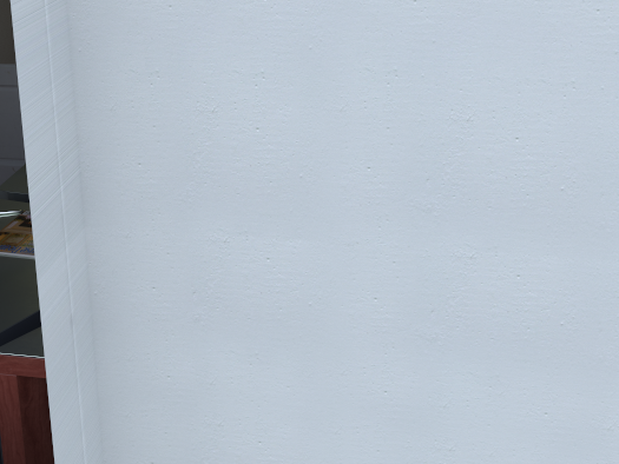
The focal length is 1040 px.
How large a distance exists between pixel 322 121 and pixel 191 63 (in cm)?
22

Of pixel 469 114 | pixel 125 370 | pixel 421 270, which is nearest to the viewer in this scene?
pixel 469 114

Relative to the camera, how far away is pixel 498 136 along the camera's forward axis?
159 centimetres

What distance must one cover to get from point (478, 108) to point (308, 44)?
0.89ft

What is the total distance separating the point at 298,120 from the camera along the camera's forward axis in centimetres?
162

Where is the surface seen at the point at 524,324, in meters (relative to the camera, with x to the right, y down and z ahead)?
(0.33, 0.14, 1.71)

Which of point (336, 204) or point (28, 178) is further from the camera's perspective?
point (336, 204)

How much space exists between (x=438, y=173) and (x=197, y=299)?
1.52ft

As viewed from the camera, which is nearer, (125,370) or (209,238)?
(209,238)

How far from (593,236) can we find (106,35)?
0.81m

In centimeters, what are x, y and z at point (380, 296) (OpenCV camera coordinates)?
(11, 10, 172)

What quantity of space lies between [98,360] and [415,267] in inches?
23.2

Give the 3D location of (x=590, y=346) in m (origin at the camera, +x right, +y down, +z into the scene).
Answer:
(0.43, 0.17, 1.70)

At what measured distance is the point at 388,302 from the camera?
1726 mm

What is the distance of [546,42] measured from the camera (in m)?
1.52

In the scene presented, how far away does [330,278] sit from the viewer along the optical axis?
1.73 m

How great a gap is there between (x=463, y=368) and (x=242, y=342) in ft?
1.20

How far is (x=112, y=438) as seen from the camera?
1.92m

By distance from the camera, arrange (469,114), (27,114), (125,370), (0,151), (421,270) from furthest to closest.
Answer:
(0,151) → (125,370) → (421,270) → (469,114) → (27,114)

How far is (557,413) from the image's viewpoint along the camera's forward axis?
1.76 metres

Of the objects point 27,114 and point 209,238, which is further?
point 209,238

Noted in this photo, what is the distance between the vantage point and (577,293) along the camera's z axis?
167 cm

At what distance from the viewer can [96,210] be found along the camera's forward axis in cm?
174
